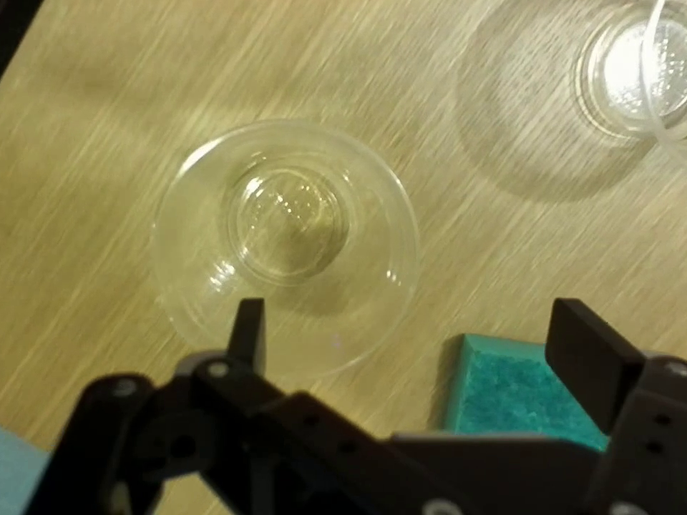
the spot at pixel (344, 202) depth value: 10.2 inches
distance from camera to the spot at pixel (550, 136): 10.2 inches
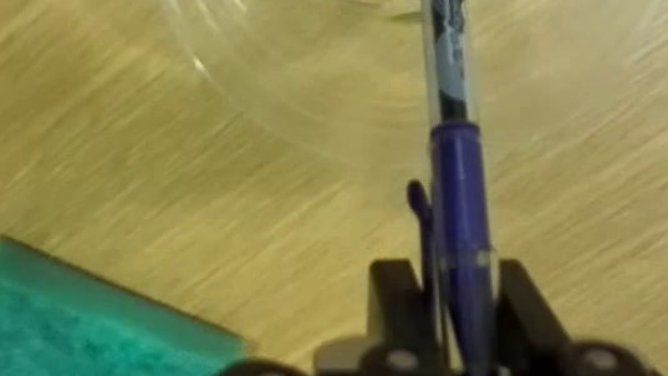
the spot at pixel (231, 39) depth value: 9.7 inches
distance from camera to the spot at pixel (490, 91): 10.0 inches
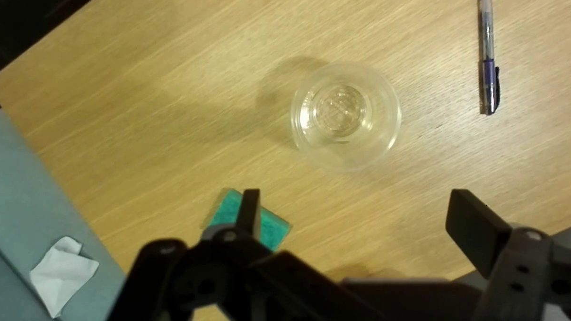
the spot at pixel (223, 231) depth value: 4.5 inches
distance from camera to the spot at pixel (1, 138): 27.8 inches
